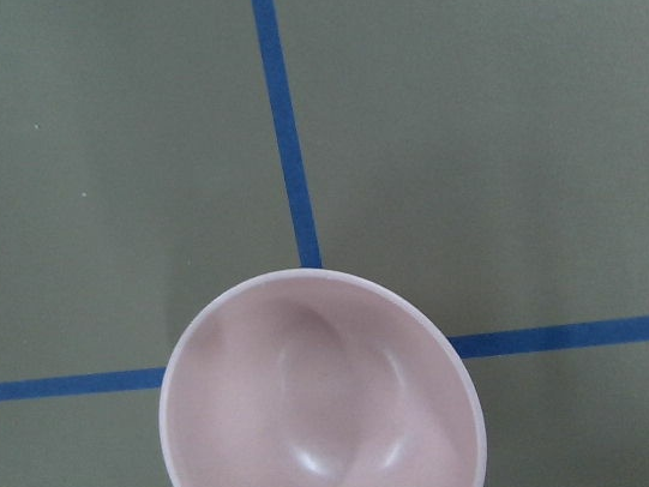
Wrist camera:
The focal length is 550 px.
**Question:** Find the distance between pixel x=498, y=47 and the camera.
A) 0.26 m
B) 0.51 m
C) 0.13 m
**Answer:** A)

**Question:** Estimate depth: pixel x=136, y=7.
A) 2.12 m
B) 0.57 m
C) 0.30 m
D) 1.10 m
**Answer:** C)

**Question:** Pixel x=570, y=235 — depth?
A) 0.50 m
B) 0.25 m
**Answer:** B)

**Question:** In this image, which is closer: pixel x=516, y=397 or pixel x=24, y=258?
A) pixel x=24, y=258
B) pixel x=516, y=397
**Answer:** B)

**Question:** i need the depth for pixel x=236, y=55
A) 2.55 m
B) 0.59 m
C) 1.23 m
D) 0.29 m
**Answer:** D)

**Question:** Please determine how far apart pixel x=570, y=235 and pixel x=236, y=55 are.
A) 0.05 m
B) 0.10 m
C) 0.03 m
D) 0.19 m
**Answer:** D)

